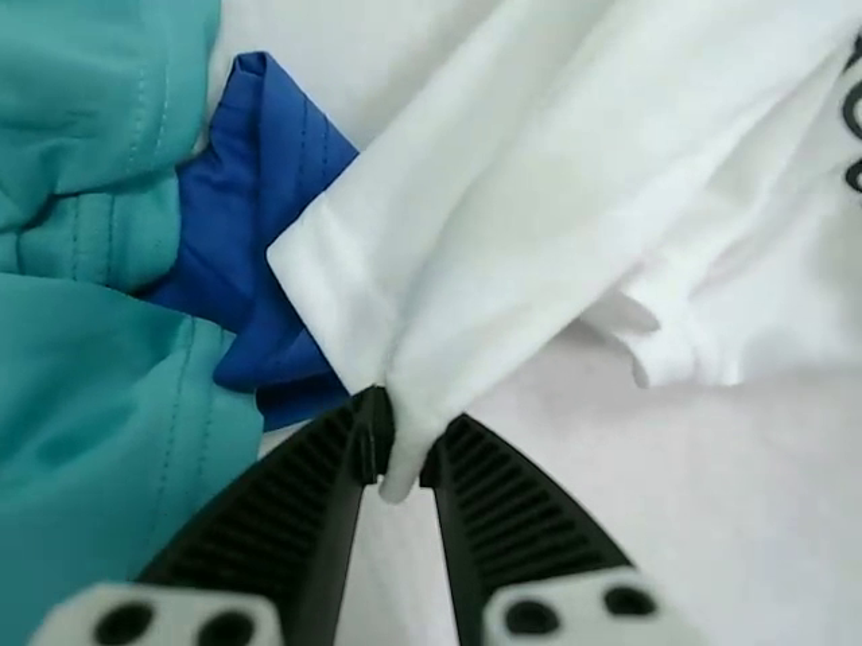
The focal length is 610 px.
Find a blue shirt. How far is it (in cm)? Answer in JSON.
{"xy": [271, 202], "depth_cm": 15.1}
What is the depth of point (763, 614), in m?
0.174
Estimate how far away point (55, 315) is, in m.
0.132
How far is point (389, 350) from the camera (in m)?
0.137
